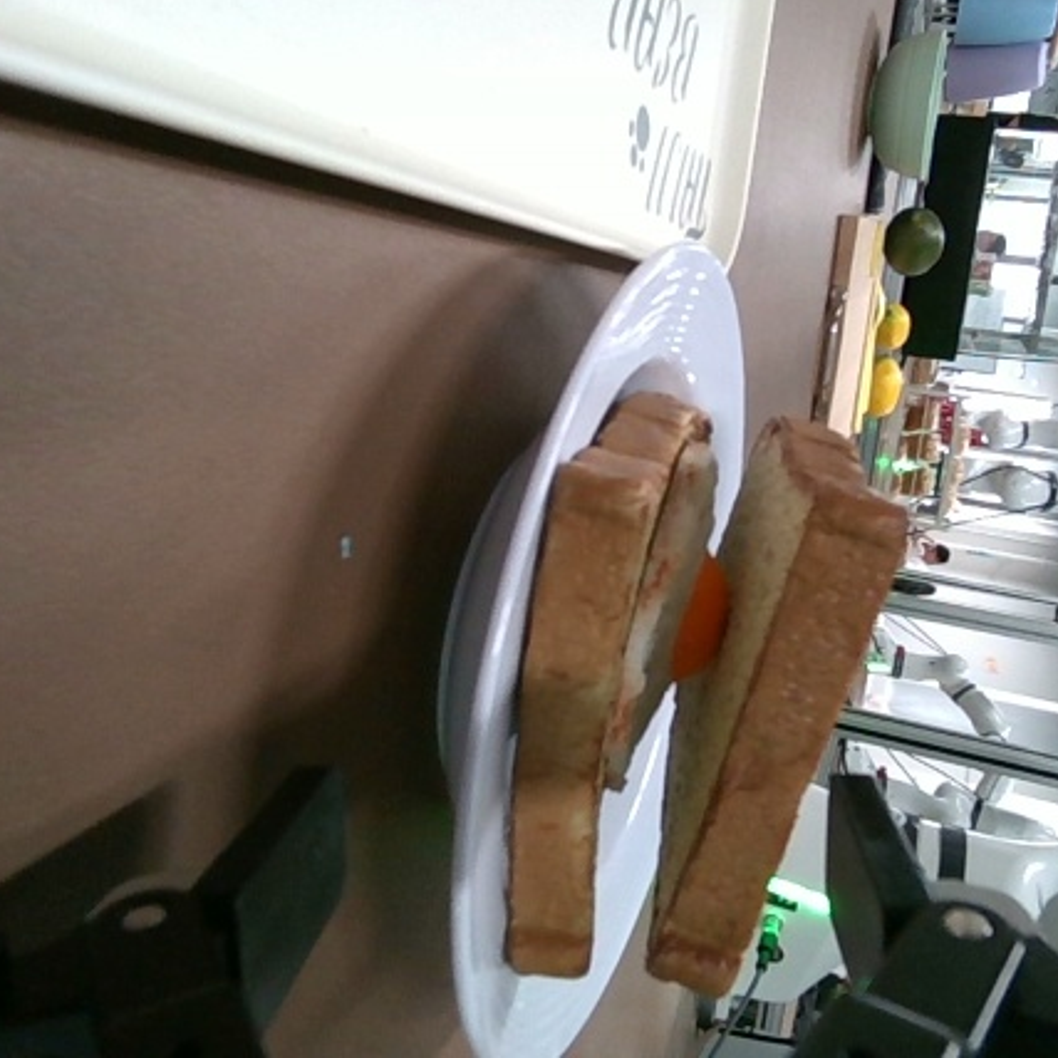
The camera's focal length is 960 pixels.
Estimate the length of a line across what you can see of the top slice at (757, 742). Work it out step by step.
Real size ≈ 13.1 cm
Opposite edges: (687, 987), (846, 439)
Size in the image = sqrt((846 - 687)^2 + (987 - 439)^2) = 571 px
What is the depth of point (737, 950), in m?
0.207
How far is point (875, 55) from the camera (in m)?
0.861
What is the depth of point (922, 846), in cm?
77.4
